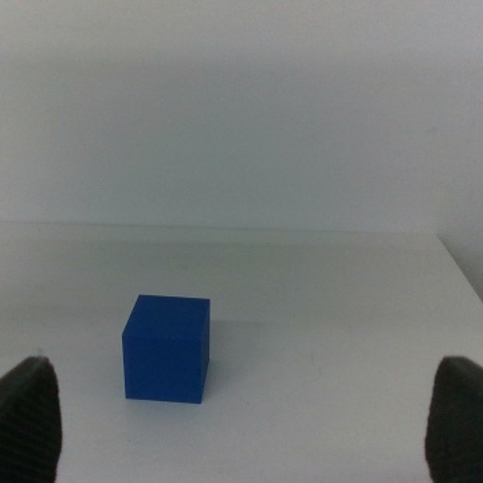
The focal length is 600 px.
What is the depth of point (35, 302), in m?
0.51
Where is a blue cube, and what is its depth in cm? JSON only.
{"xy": [167, 350], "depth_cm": 37.7}
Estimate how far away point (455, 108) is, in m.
0.60
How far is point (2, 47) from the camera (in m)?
0.59
